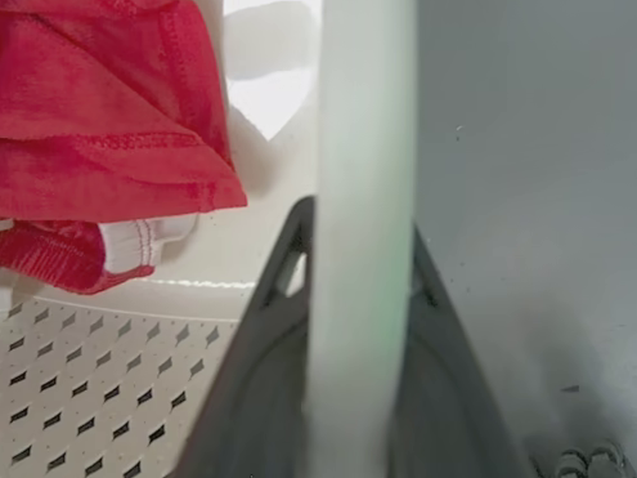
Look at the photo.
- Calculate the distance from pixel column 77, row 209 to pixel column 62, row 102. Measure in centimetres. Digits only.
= 3.9
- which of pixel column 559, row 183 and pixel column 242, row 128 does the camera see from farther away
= pixel column 559, row 183
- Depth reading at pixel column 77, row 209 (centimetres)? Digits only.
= 23.5
